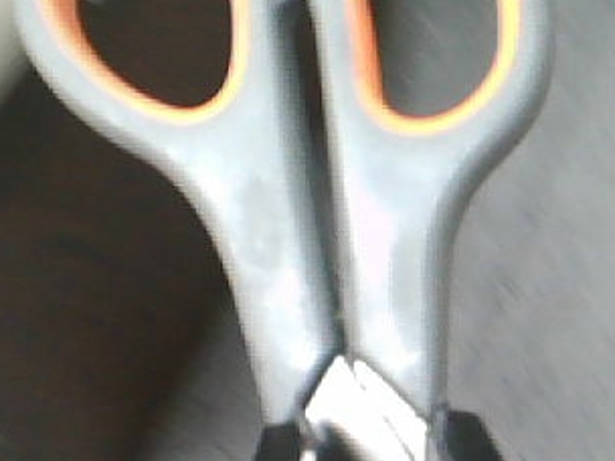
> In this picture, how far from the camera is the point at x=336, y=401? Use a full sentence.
As far as I can tell, the point at x=336, y=401 is 0.109 m from the camera.
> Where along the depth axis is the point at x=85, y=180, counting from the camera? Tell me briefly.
The depth of the point at x=85, y=180 is 0.235 m.
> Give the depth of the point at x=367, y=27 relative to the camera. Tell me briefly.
The camera depth at the point at x=367, y=27 is 0.131 m.
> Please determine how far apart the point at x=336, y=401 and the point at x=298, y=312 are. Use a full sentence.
The straight-line distance between the point at x=336, y=401 and the point at x=298, y=312 is 0.014 m.
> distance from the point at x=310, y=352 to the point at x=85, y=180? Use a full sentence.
distance from the point at x=310, y=352 to the point at x=85, y=180 is roughly 0.133 m
